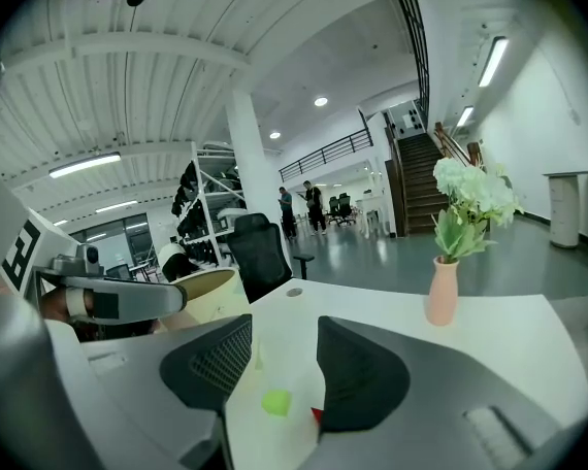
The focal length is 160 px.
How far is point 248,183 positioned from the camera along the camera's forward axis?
1533 mm

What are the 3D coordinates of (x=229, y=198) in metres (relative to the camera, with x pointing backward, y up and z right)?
(-1.807, 0.455, -0.787)

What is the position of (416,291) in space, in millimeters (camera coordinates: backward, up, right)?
(-1068, -453, 1014)

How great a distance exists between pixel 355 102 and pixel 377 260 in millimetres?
6231

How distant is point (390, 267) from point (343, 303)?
1.53 m

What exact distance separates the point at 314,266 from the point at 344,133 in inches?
227.83

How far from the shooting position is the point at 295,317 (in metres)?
0.37

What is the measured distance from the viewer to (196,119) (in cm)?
187.7

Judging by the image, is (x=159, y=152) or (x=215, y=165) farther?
(x=159, y=152)

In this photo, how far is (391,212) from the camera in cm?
233.6

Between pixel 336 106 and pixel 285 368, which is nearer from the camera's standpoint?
pixel 285 368

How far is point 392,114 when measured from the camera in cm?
448.9

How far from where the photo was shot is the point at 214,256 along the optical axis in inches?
57.93

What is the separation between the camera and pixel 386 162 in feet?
7.10

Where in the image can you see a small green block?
(275, 401)

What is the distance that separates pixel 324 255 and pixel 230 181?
6.171 ft

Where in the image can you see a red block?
[316,413]

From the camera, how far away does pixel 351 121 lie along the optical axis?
525.7 cm

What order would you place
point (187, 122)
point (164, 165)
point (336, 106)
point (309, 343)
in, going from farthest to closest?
1. point (336, 106)
2. point (164, 165)
3. point (187, 122)
4. point (309, 343)
